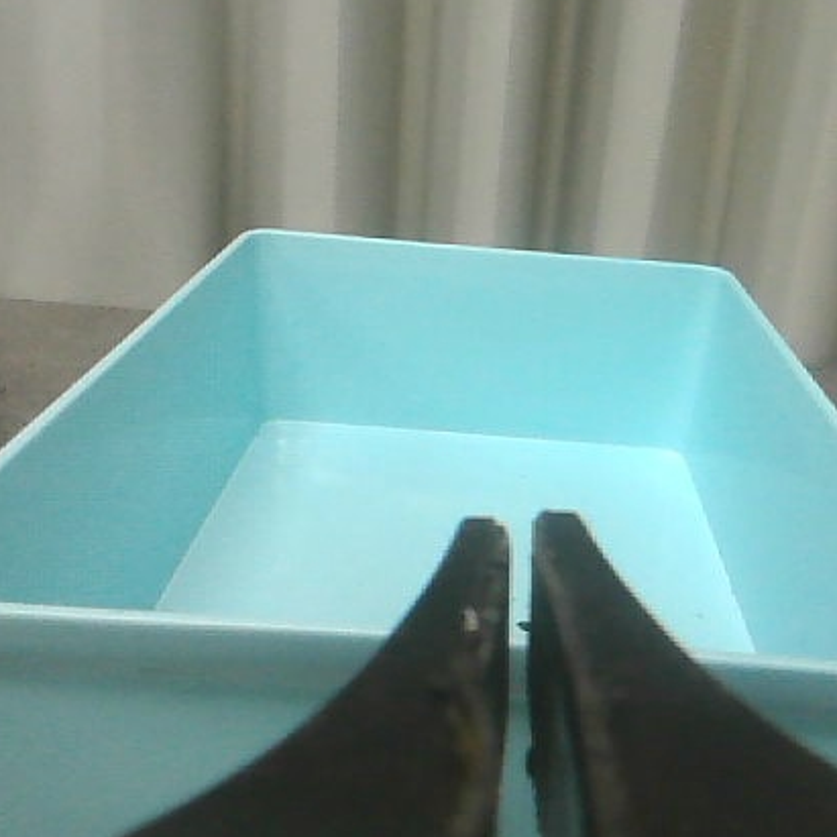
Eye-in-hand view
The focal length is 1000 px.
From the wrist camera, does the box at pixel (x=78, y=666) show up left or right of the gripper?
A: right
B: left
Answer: B
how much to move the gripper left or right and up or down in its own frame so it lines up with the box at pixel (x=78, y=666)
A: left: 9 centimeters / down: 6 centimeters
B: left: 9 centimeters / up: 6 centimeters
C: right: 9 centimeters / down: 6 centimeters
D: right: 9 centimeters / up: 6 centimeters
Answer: A
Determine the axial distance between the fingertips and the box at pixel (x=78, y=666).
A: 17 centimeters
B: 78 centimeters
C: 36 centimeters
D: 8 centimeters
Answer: D
